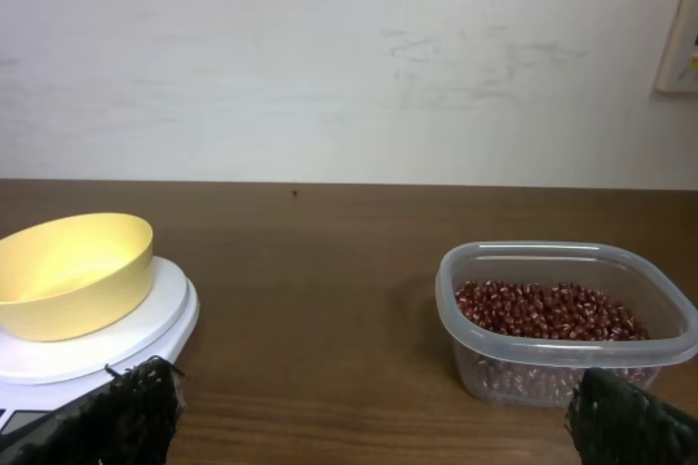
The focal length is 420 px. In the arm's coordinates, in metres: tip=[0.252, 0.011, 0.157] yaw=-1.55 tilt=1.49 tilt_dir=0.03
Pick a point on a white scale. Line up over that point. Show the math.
White scale: pixel (30, 375)
Going straight down, the gripper lands: below the image
Gap right in the image ≈ -0.231 m
Gap up in the image ≈ 0.124 m
Image right, in the arm's axes = (cos(yaw), sin(yaw)) = (cos(-1.55), sin(-1.55)) = (0.021, -1.000)
Image up, in the arm's axes = (-sin(yaw), cos(yaw)) = (1.000, 0.021)
Move = gap right * image right + gap up * image up = -0.231 * (0.021, -1.000) + 0.124 * (1.000, 0.021) = (0.119, 0.234) m
New position = tip + move = (0.252, 0.011) + (0.119, 0.234) = (0.371, 0.245) m
Length of the move = sqrt(0.119^2 + 0.234^2) = 0.263 m
Lined up already (within 0.02 m)? 0.263 >= 0.02, so no
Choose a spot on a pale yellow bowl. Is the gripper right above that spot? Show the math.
Pale yellow bowl: pixel (62, 277)
Going straight down, the gripper lands: below the image
Gap right in the image ≈ -0.267 m
Gap up in the image ≈ 0.215 m
Image right, in the arm's axes = (cos(yaw), sin(yaw)) = (cos(-1.55), sin(-1.55)) = (0.021, -1.000)
Image up, in the arm's axes = (-sin(yaw), cos(yaw)) = (1.000, 0.021)
Move = gap right * image right + gap up * image up = -0.267 * (0.021, -1.000) + 0.215 * (1.000, 0.021) = (0.209, 0.272) m
New position = tip + move = (0.252, 0.011) + (0.209, 0.272) = (0.461, 0.283) m
Length of the move = sqrt(0.209^2 + 0.272^2) = 0.343 m
Lined up (within 0.02 m)? 0.343 >= 0.02, so no
